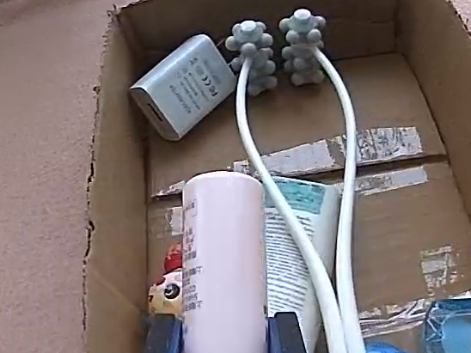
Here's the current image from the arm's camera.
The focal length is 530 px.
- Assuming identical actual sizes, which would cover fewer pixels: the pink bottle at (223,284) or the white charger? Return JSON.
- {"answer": "the white charger"}
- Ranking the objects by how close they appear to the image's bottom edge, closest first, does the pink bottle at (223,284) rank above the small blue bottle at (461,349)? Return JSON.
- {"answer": "no"}
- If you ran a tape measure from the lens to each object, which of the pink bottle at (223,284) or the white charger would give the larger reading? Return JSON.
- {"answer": "the white charger"}
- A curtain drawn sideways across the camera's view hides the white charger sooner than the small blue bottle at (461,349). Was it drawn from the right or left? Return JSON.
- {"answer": "left"}
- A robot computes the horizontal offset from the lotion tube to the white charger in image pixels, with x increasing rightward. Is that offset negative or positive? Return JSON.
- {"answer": "negative"}
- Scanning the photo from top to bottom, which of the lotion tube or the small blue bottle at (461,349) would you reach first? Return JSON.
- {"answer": "the lotion tube"}
